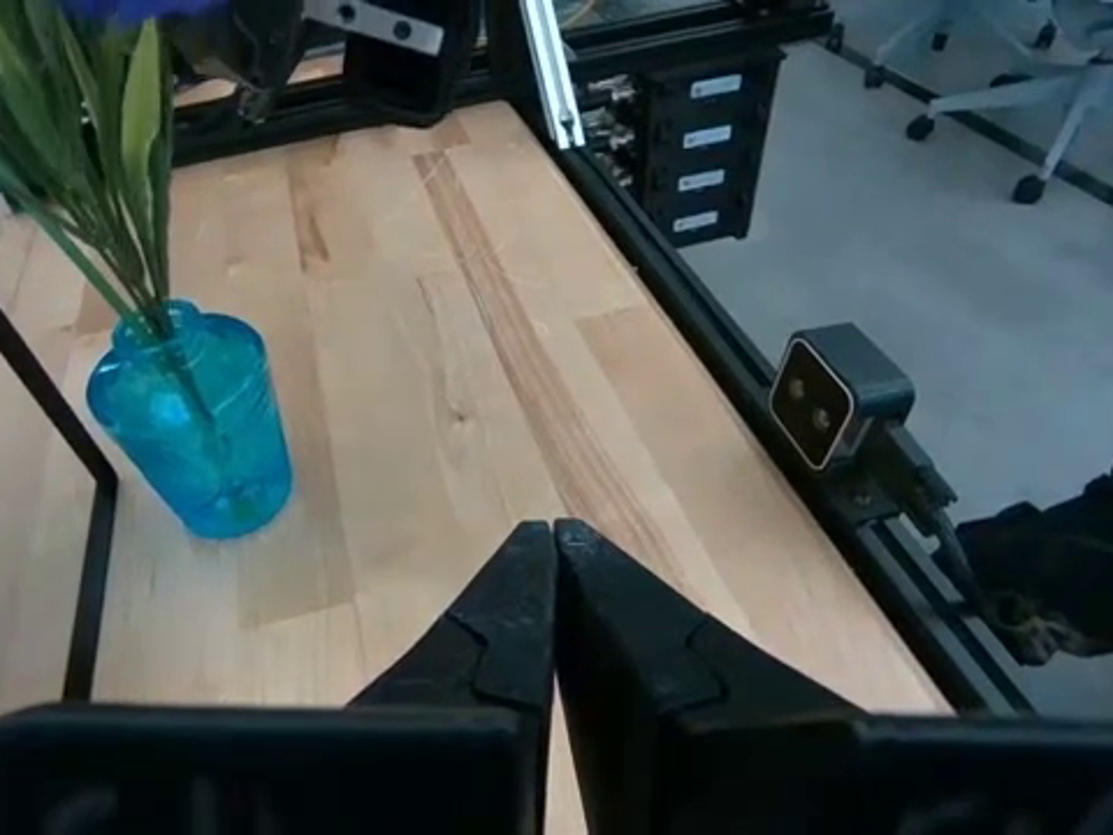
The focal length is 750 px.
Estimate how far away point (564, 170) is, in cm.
54.8
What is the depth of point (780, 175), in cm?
215.6
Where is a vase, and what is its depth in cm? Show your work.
Location: (193, 418)
Edges: (116, 441), (276, 401)
Size in pixels = √((276 − 116)² + (441 − 401)²) = 165 px
Physical size ≈ 6.3 cm
Distance from the camera = focal length × physical size / size in pixels = 750 × 6.3 / 165 = 28.6 cm
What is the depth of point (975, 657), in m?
0.263
